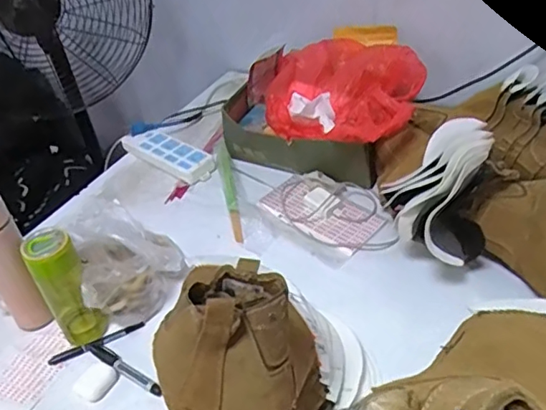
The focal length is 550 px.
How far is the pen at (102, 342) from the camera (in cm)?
82.3
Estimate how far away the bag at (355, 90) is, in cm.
106.6
